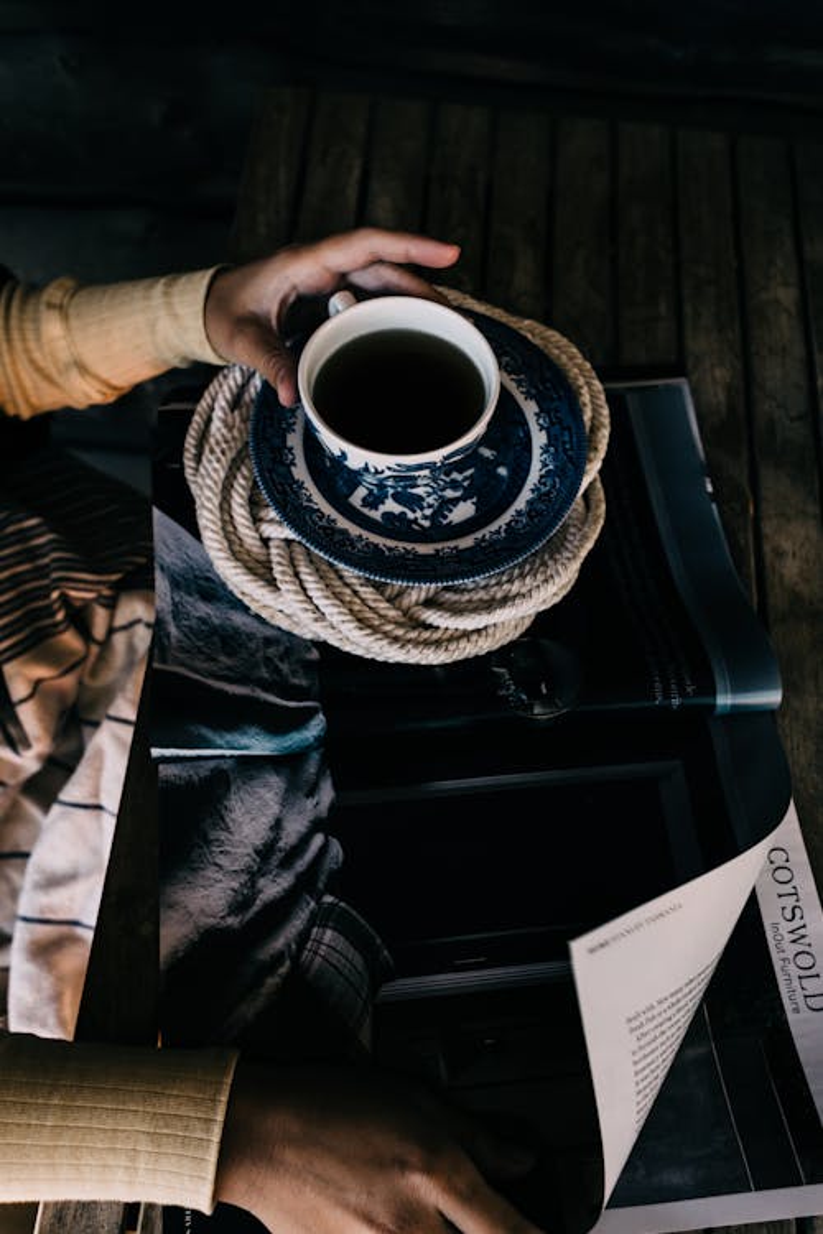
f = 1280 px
the blue and white saucer further than 85 centimetres from cam Answer: no
What's the camera's distance to the woven rope trivet? (Unit: cm) Tell me briefly. Answer: Close to 56.7 centimetres.
From point (723, 461), how far is the blue and white saucer seen at (448, 497)? (Unit: cm) Tell me briefly. Answer: Just about 21.7 centimetres.
Please determine how far apart the woven rope trivet seen at (362, 598) and the white ceramic teacup seen at (395, 320) are. (Unit: cm) Tell me briefly. Answer: Around 12.3 centimetres.
Depth reading at point (455, 542)? (Unit: cm) Tell me briefly. Answer: About 55.2 centimetres from the camera.
So how far away from us is the magazine page seen at (652, 991) in this picture? (Unit: cm) Tell me briefly. Answer: Its depth is about 53.9 centimetres.
Does point (723, 461) appear closer to the camera than point (381, 729) in this picture? Answer: no
